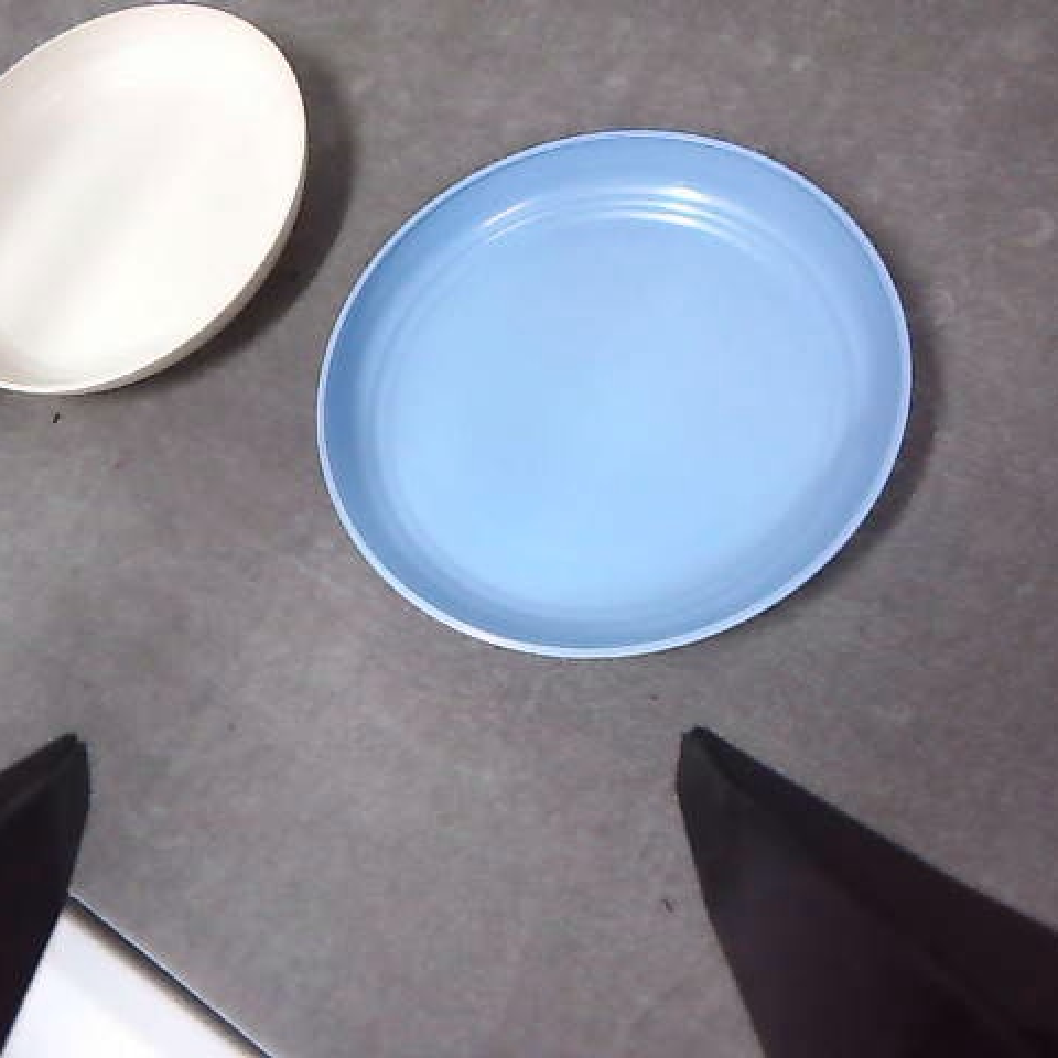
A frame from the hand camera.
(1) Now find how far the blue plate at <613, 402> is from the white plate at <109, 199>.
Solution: The white plate at <109, 199> and the blue plate at <613, 402> are 26cm apart.
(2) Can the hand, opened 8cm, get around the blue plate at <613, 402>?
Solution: No.
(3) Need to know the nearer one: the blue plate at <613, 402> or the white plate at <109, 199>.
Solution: When the blue plate at <613, 402> and the white plate at <109, 199> are compared by distance to the camera, the closer is the blue plate.
